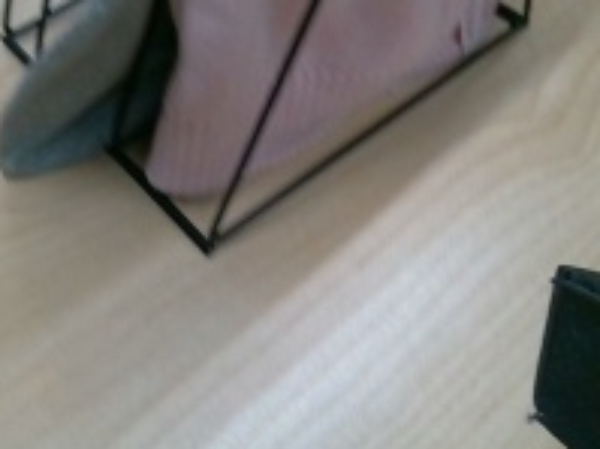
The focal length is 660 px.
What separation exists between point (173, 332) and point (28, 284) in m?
0.059

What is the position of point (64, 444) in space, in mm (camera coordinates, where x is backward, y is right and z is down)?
(-202, -77, 73)

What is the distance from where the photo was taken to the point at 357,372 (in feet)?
0.746

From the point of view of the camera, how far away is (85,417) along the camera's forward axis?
208mm

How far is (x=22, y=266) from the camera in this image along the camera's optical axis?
9.32 inches

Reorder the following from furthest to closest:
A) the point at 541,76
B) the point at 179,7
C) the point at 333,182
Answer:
the point at 541,76 → the point at 333,182 → the point at 179,7

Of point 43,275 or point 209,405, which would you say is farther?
point 43,275

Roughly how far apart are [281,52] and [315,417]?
0.117 metres

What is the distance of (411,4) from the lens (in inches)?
9.60

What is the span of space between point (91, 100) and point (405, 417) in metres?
0.157

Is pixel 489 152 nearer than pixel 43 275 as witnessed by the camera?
No

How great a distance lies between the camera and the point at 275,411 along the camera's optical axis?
0.711ft

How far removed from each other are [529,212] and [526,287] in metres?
0.034

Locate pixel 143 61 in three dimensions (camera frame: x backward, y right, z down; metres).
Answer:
(-0.230, -0.056, -0.058)

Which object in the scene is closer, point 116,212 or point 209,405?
point 209,405

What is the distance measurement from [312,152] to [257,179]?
1.05 inches

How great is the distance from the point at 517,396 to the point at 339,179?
103 mm

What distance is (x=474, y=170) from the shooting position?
280mm

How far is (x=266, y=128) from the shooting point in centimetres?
23.9

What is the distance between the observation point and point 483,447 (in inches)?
8.58

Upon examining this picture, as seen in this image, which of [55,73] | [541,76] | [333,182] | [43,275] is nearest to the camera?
[55,73]

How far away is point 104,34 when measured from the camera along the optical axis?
204mm

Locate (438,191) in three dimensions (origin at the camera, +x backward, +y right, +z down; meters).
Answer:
(-0.273, 0.053, -0.013)
